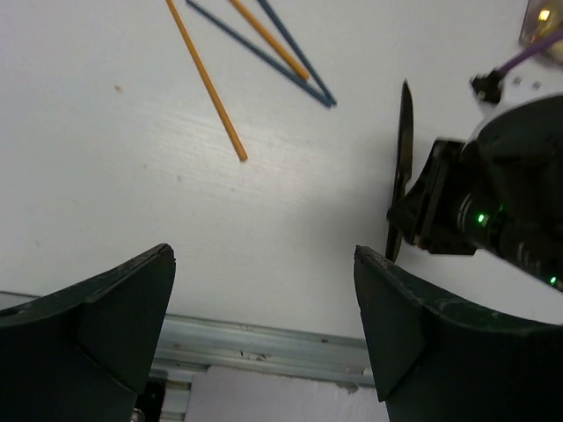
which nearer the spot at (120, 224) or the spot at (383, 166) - the spot at (120, 224)
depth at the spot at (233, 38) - 363mm
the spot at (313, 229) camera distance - 375mm
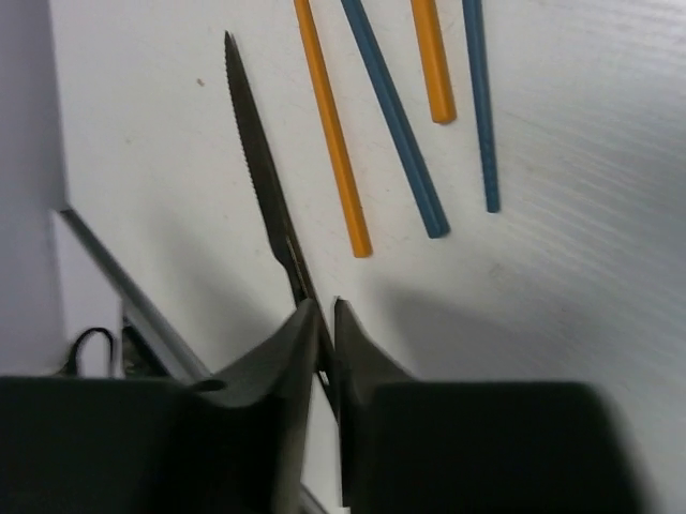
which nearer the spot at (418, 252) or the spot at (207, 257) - the spot at (418, 252)
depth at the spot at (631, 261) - 121mm
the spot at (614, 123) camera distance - 116mm
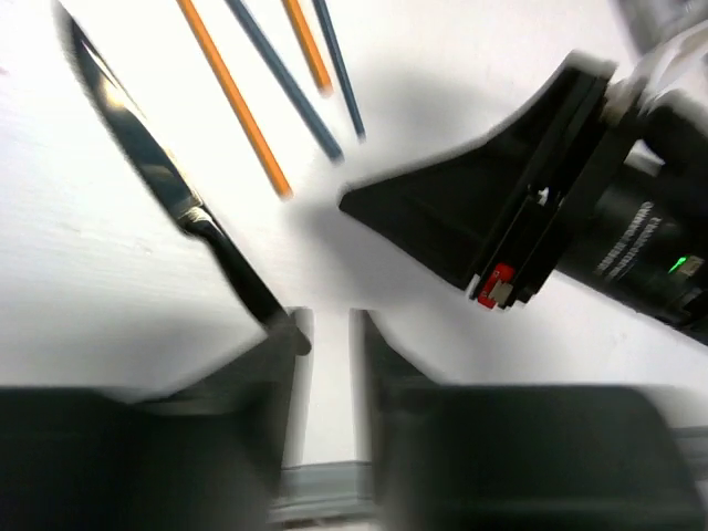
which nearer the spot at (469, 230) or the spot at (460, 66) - the spot at (469, 230)
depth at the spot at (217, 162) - 244mm
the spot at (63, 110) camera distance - 210mm
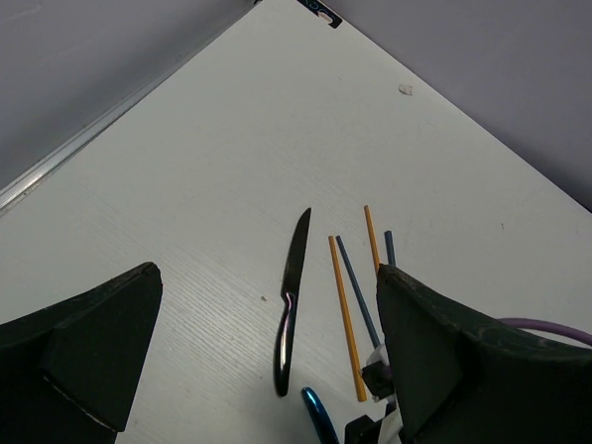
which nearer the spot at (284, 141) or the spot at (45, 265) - the spot at (45, 265)
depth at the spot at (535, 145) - 672mm
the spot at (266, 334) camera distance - 402mm
